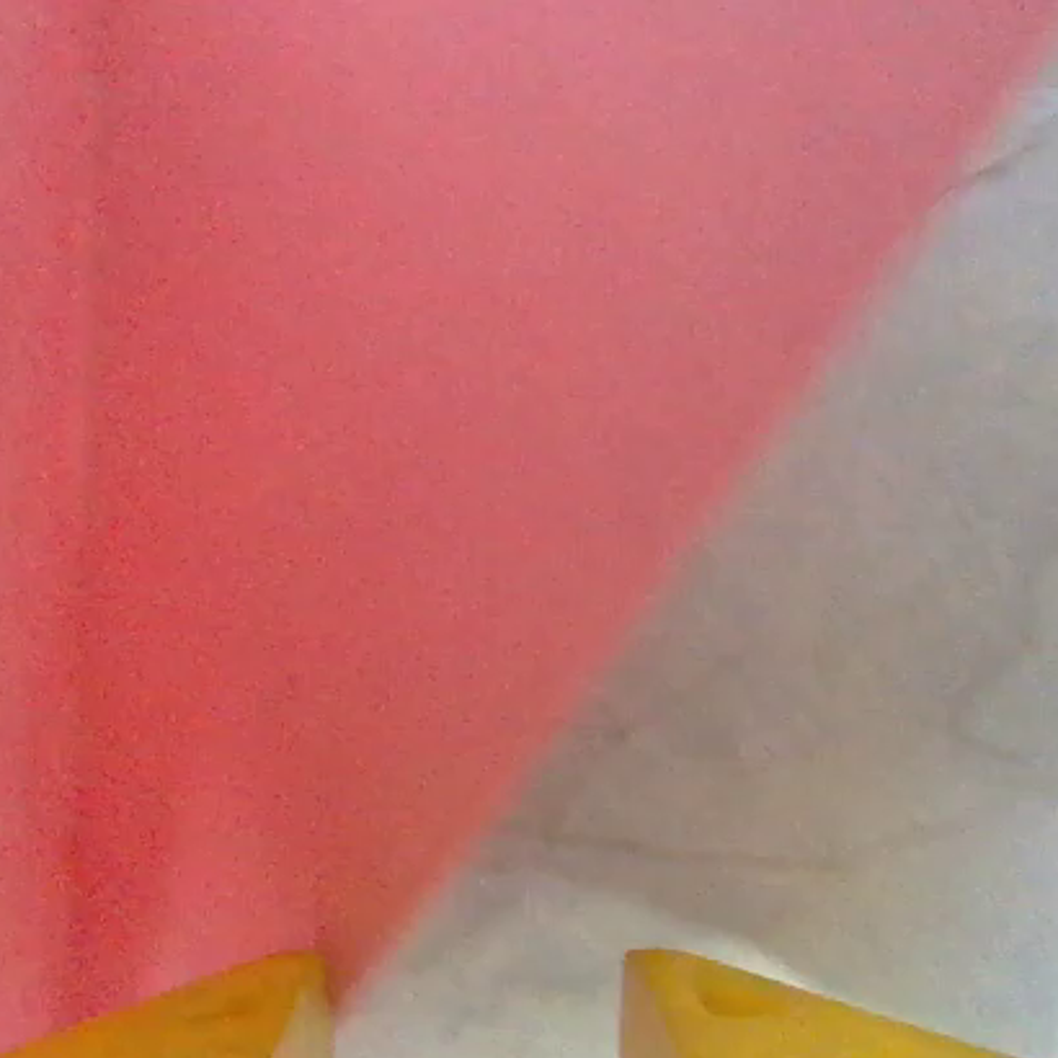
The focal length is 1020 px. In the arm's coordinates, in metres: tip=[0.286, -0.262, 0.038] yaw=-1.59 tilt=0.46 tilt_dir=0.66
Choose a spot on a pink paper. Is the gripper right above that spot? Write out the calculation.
Pink paper: at (171, 463)
Spot straight below the gripper: (530, 915)
Error right in the picture ≈ -0.043 m
Error up in the picture ≈ 0.051 m
Picture right, in the arm's axes = (cos(yaw), sin(yaw)) = (cos(-1.59), sin(-1.59)) = (-0.019, -1.000)
Picture up, in the arm's axes = (-sin(yaw), cos(yaw)) = (1.000, -0.019)
Move = error right × picture right + error up × picture up = -0.043 × (-0.019, -1.000) + 0.051 × (1.000, -0.019) = (0.052, 0.042) m
New position = tip + move = (0.286, -0.262) + (0.052, 0.042) = (0.338, -0.220) m
Distance to move = √(0.052² + 0.042²) = 0.067 m
Lined up (within 0.02 m)? 0.067 ≥ 0.02, so no
